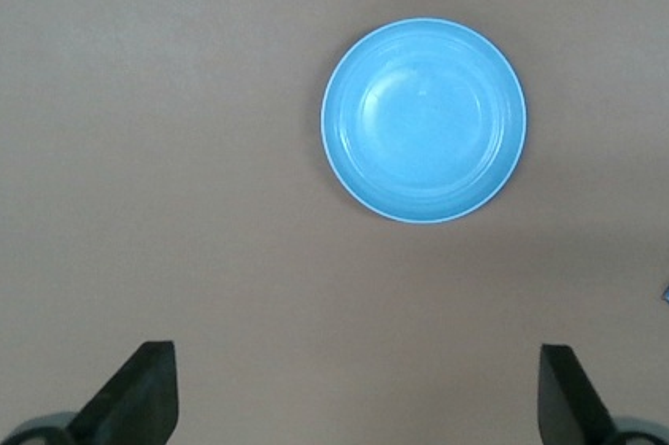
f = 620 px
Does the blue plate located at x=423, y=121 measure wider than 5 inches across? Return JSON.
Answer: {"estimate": true}
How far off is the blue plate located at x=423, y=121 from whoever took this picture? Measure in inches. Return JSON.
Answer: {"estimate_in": 24.4}
